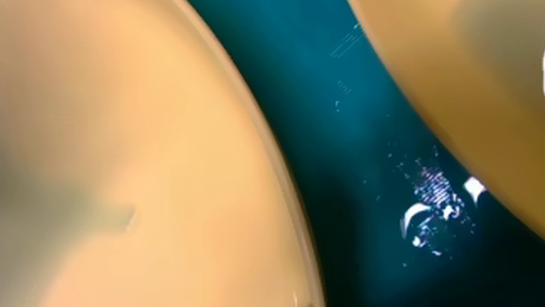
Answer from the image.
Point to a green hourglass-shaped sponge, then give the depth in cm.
not visible
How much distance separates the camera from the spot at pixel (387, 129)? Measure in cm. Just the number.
9.6
